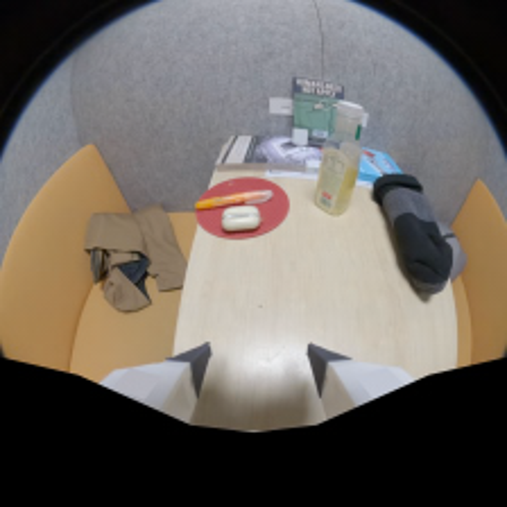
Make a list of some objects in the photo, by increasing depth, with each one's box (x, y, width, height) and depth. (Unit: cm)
- clear plastic bottle: [315, 102, 49, 113], 24.8 cm
- white soap bar: [222, 206, 38, 25], 30.2 cm
- red round placemat: [195, 177, 95, 63], 34.2 cm
- orange marker pen: [195, 190, 77, 20], 34.8 cm
- green book: [292, 77, 52, 68], 37.7 cm
- magazine: [217, 136, 186, 52], 42.5 cm
- brown pants: [84, 206, 102, 106], 55.6 cm

